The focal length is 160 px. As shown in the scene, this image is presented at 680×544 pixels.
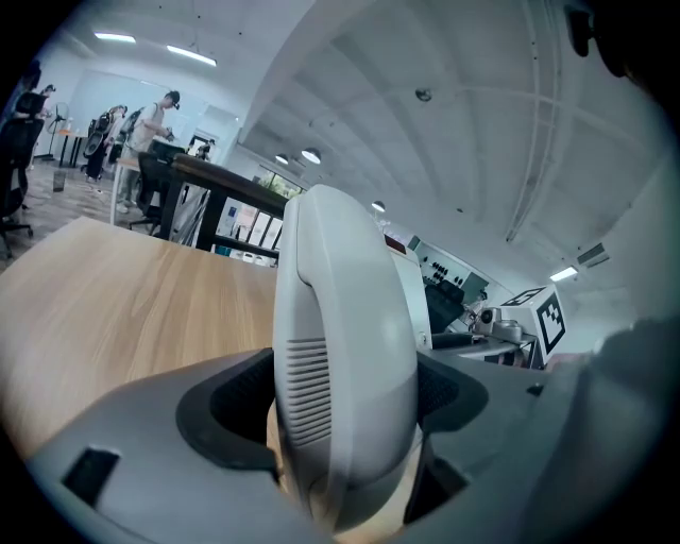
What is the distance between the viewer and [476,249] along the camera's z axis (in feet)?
14.30

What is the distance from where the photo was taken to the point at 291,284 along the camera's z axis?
3.16 inches

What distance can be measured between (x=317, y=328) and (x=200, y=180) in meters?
0.60

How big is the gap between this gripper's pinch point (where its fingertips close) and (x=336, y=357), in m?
0.06

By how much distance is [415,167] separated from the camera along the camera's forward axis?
3571 millimetres

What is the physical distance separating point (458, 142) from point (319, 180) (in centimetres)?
518.5

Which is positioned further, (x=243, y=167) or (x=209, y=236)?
(x=243, y=167)

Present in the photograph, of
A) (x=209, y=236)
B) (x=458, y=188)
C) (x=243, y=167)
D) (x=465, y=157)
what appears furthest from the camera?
(x=243, y=167)

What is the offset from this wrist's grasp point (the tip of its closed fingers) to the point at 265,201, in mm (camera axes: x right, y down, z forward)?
(-276, -314, 420)

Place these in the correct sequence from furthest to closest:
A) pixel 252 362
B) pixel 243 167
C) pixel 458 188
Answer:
pixel 243 167 → pixel 458 188 → pixel 252 362

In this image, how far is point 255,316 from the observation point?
1.155 feet

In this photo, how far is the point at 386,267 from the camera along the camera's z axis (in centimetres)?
7.7

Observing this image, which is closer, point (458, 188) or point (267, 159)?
point (458, 188)

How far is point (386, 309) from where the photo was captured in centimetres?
6.8

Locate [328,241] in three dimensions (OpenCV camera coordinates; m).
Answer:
(-0.004, -0.014, 0.074)

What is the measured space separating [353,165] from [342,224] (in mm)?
5994

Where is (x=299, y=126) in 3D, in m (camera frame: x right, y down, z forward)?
(-1.126, -4.169, 3.597)

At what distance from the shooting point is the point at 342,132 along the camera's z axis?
344.9cm

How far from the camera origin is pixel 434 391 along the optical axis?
55 mm

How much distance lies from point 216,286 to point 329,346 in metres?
0.42

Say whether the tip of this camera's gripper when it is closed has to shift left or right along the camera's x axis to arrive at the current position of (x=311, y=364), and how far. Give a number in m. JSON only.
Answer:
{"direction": "left", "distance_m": 0.021}

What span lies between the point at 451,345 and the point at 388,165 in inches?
206.29

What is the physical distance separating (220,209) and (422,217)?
6.11m

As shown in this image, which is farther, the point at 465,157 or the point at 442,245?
the point at 442,245

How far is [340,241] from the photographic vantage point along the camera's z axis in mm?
75

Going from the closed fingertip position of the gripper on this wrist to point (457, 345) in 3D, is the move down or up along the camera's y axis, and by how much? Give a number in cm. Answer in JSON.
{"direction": "down", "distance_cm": 3.9}

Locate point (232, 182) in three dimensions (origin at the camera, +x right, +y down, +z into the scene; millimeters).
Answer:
(-349, -297, 430)
